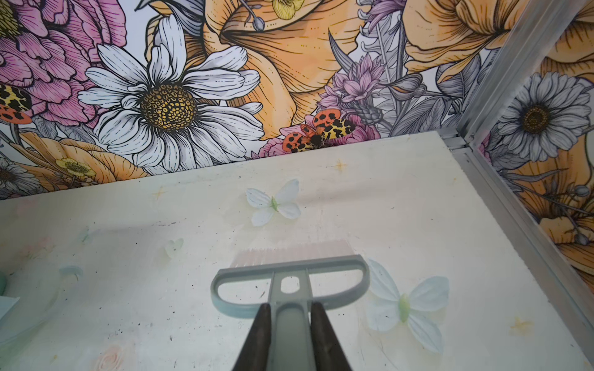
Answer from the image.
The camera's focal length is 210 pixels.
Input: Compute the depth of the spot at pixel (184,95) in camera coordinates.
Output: 13.8 in
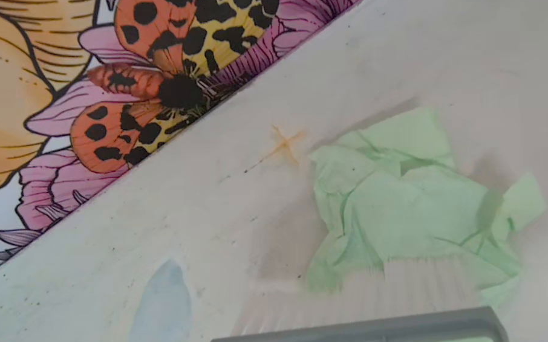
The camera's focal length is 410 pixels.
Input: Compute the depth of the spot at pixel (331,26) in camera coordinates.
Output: 10.4 in
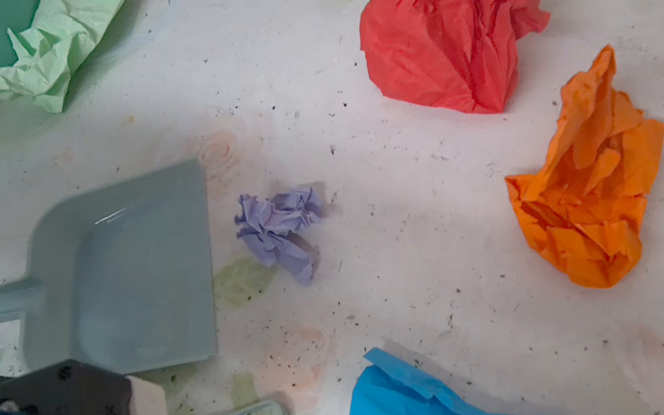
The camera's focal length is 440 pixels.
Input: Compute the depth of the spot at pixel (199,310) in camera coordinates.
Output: 10.5 in
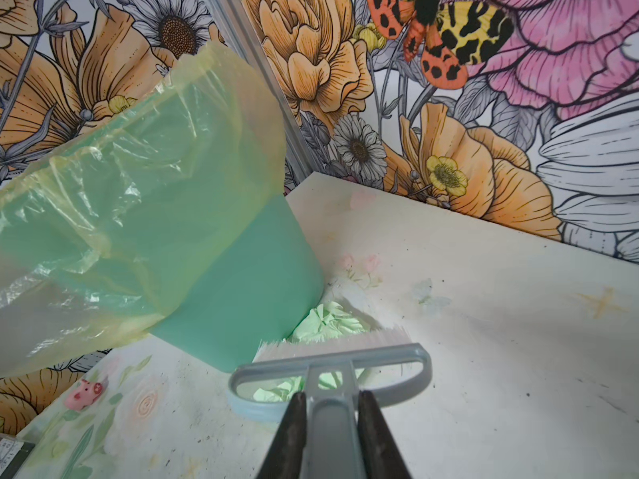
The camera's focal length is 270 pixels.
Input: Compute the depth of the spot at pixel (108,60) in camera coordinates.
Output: 16.9 in
